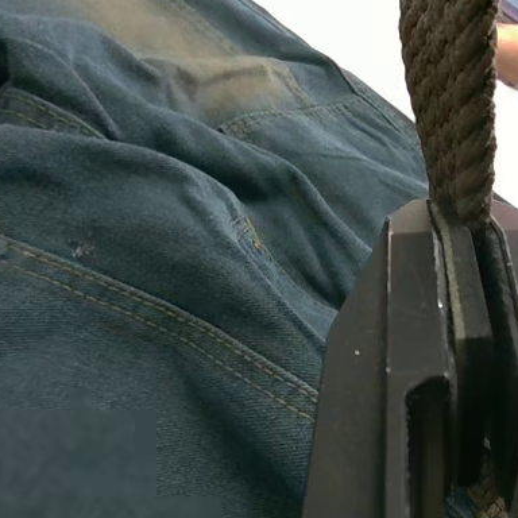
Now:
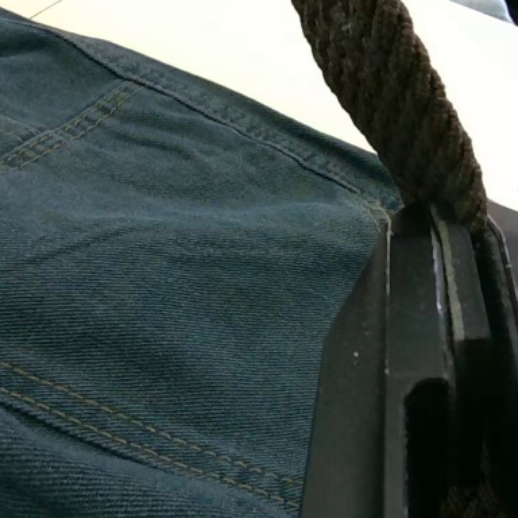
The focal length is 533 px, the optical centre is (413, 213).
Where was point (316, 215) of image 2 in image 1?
hidden
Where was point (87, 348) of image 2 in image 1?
[343, 200]
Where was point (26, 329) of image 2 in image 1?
[321, 182]
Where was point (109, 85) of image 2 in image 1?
[349, 95]
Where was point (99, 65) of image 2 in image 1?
[347, 83]
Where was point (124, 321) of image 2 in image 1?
[358, 197]
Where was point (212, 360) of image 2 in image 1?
hidden
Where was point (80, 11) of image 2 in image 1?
[332, 51]
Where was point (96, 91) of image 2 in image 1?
[342, 96]
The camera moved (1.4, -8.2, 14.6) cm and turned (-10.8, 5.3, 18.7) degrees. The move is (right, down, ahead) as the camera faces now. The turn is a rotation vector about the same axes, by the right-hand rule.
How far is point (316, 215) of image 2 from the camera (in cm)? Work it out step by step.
Same point in image 1: hidden, so can't triangulate
Estimated depth: about 21.6 cm
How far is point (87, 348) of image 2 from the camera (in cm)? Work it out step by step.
Same point in image 1: (343, 200)
Lens distortion: small
With the camera's turn undone = (343, 200) rotated by (10.8, -5.3, -18.7) degrees = (274, 131)
Shift in y = 131 - 348 = -217 px
Pixels from centre = 131 - 213 = -82 px
Depth = (focal length * move down - pixels from centre * move ahead) / shift = (533 * (-8.2) - (-82) * 14.6) / (-217) = (-4370.6 - (-1197.2)) / (-217) = -3173.4 / (-217) = 14.6 cm
